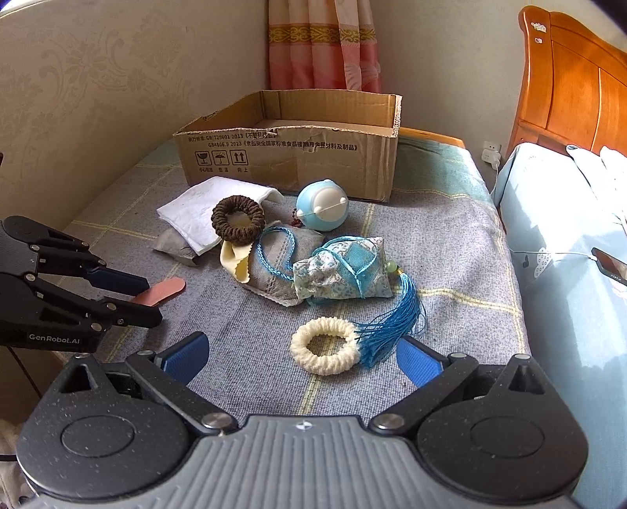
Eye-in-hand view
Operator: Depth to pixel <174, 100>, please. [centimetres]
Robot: 49.5 centimetres
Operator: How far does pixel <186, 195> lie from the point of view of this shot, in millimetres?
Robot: 289 millimetres
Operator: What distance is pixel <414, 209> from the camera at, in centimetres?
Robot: 28.3 centimetres
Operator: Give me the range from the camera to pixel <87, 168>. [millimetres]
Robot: 357 millimetres
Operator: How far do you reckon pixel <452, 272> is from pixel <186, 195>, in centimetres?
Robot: 27.2 centimetres
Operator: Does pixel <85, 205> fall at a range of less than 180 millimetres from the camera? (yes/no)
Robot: no
